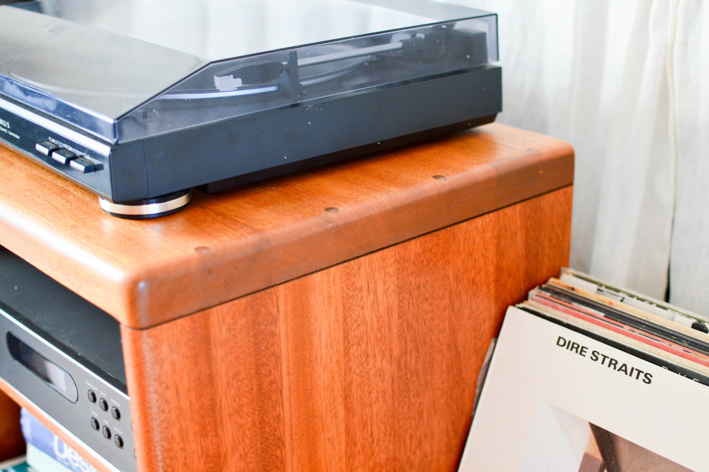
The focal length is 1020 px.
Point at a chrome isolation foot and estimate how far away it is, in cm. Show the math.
Position in the image: (147, 206)
Edges: (101, 208), (191, 199)
Span in the image = sqrt((191 - 101)^2 + (208 - 199)^2) = 90 px
True span ≈ 5.4 cm
Depth = focal length * true span / span in the image = 1020 * 5.4 / 90 = 61.2 cm
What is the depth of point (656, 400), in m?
0.665
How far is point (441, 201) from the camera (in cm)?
67.9
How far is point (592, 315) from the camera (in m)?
0.726
